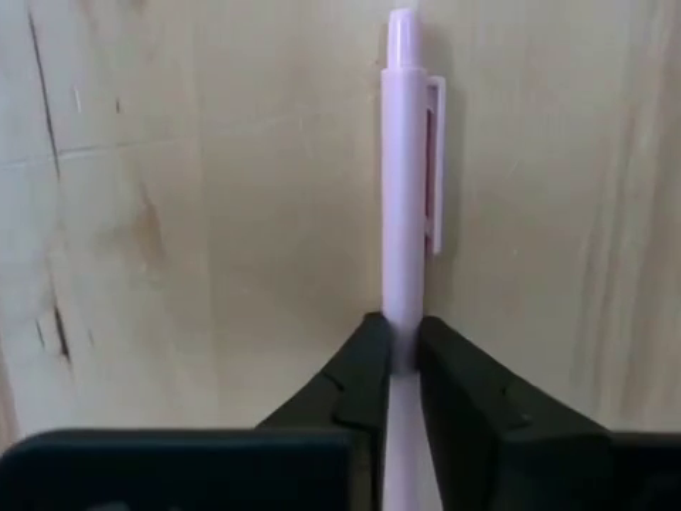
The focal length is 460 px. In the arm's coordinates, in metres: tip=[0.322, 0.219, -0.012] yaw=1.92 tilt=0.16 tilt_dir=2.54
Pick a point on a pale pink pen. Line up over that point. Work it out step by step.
Pale pink pen: at (412, 90)
Spot straight below the gripper: (411, 339)
Error right in the image ≈ -0.002 m
Error up in the image ≈ 0.055 m
Image right, in the arm's axes = (cos(yaw), sin(yaw)) = (cos(1.92), sin(1.92)) = (-0.342, 0.940)
Image up, in the arm's axes = (-sin(yaw), cos(yaw)) = (-0.940, -0.342)
Move = error right * image right + error up * image up = -0.002 * (-0.342, 0.940) + 0.055 * (-0.940, -0.342) = (-0.051, -0.021) m
New position = tip + move = (0.322, 0.219) + (-0.051, -0.021) = (0.271, 0.198) m
Distance to move = sqrt((-0.051)^2 + (-0.021)^2) = 0.055 m
Lined up already (within 0.02 m)? 0.055 >= 0.02, so no
